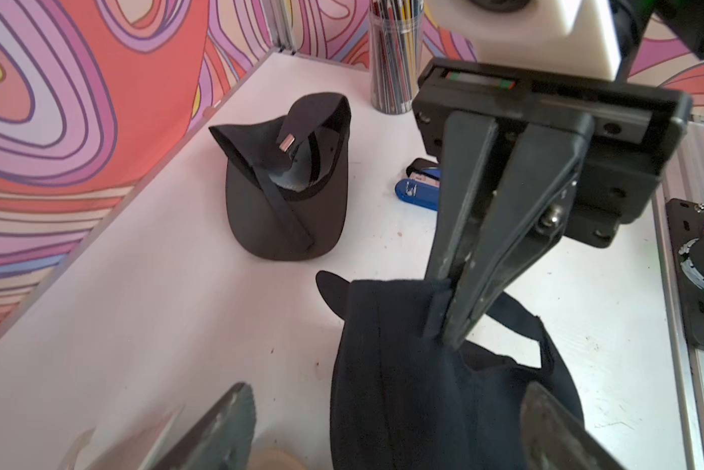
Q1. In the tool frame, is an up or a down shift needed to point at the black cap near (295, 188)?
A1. Down

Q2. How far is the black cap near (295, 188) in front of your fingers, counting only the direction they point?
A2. 397 mm

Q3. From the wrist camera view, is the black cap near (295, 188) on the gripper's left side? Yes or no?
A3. Yes

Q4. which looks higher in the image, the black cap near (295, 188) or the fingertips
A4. The black cap near (295, 188)

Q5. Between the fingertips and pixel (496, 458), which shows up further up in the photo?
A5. The fingertips

